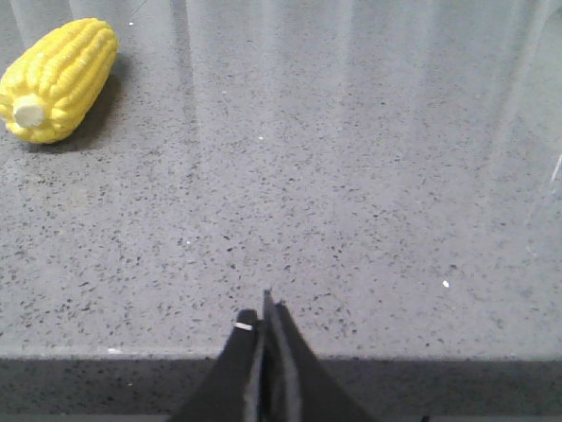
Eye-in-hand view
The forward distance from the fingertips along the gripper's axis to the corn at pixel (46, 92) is 170 mm.
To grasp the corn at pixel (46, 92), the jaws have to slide left.
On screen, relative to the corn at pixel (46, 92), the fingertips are lower.
